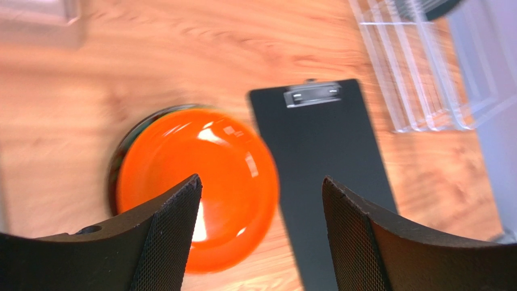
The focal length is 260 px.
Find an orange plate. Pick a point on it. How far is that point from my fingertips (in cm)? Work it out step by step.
Where the fingertips would meet: pixel (260, 181), depth ≈ 14.9 cm
Orange plate: pixel (196, 140), depth ≈ 26.6 cm
Forward = object depth - fingertip depth = 26.6 - 14.9 = 11.7 cm
Right of the fingertips ≈ -6.6 cm
Down from the fingertips ≈ -2.6 cm
Total distance = √(forward² + right² + down²) = √(11.7² + (-6.6)² + (-2.6)²) = 13.7 cm
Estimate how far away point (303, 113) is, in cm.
36.0
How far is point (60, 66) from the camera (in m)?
0.228
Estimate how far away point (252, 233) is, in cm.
26.4
